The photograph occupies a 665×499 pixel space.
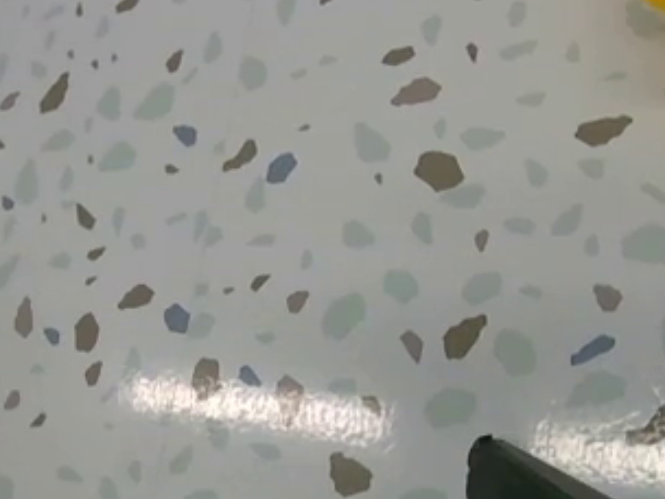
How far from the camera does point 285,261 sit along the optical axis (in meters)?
0.372

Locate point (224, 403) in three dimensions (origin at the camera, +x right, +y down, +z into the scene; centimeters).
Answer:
(-4.6, 6.5, 35.9)

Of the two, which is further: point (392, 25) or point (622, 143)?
point (392, 25)

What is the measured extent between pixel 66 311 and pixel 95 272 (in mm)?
24

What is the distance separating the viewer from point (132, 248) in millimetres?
403

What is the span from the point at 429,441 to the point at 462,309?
5.2cm

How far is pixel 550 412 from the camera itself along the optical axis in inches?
12.33

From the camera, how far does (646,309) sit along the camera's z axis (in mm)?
315

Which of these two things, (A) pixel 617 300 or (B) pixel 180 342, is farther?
(B) pixel 180 342

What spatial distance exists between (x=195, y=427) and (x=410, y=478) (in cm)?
9.6

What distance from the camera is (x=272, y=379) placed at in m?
0.355

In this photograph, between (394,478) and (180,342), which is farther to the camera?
(180,342)

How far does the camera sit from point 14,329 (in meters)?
0.414

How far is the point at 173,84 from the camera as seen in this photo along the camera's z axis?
0.427 m

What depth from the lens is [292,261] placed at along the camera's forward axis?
37.1 cm

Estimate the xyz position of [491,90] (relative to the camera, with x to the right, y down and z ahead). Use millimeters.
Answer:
(62, -62, 366)

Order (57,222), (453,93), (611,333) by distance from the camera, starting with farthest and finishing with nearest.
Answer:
(57,222) → (453,93) → (611,333)

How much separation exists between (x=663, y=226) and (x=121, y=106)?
0.258 m

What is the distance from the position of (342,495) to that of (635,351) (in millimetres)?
118

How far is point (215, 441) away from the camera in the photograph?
1.162ft

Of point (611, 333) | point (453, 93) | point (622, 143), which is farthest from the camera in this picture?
point (453, 93)

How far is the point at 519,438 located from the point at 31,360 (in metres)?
0.232

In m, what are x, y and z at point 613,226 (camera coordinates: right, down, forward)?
(0.101, -0.007, 0.329)
